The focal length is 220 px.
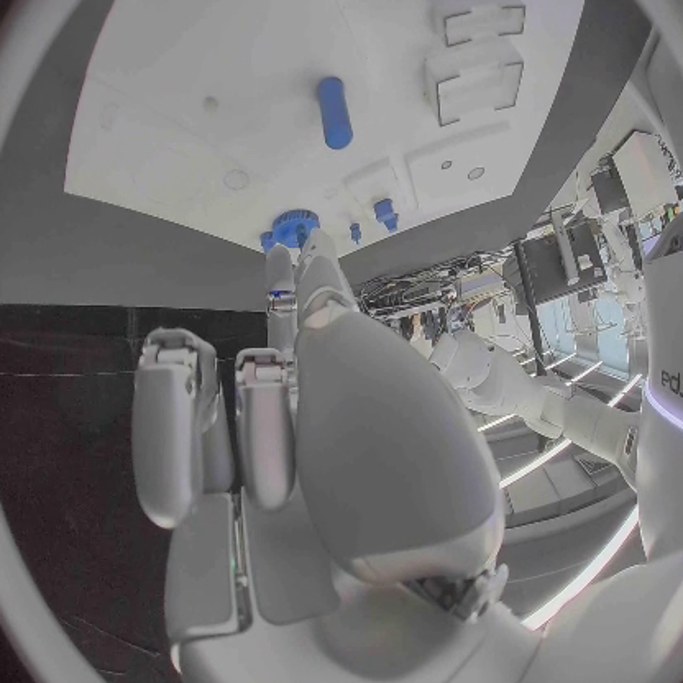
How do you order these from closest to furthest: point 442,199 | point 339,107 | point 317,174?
1. point 339,107
2. point 317,174
3. point 442,199

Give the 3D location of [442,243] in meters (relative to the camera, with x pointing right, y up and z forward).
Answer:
(0.230, 0.178, 0.452)

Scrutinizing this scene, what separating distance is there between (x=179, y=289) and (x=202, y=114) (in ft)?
1.185

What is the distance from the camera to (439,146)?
0.169 meters

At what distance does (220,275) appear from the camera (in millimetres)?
368

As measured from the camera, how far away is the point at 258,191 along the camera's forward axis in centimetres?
19.4

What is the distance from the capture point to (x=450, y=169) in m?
0.201

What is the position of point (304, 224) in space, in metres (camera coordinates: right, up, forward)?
(-0.045, 0.111, 0.246)

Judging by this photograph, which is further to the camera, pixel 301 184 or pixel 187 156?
pixel 301 184

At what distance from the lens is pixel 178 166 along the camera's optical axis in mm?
133

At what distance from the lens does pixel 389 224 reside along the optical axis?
27.8cm

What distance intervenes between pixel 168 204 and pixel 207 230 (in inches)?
2.56

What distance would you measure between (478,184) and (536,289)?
1219 millimetres

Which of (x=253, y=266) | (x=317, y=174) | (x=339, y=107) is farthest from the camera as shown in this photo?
(x=253, y=266)

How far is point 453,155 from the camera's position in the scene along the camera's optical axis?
0.178 metres

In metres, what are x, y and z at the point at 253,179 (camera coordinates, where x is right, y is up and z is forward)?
(-0.084, 0.120, 0.177)

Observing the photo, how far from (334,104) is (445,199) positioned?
0.230m

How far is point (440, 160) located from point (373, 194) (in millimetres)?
84

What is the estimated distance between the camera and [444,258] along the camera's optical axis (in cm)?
56.8

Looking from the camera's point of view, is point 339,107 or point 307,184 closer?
point 339,107

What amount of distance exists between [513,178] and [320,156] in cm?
26.7

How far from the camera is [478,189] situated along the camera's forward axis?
9.56 inches

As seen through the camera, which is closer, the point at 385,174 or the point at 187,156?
the point at 187,156
